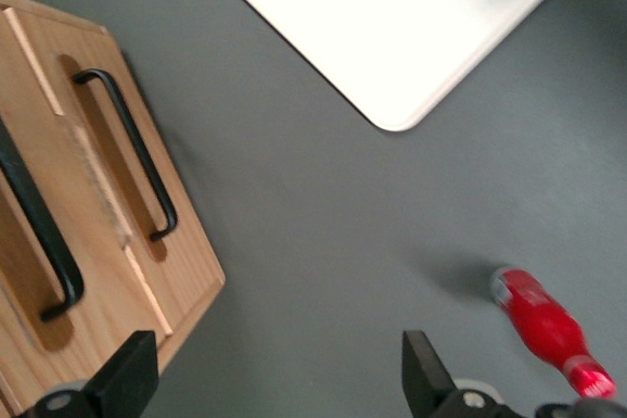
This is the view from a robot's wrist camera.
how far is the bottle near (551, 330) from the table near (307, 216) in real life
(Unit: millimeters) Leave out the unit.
279
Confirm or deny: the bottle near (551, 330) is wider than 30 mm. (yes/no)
yes
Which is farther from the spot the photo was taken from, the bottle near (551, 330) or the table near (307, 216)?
table
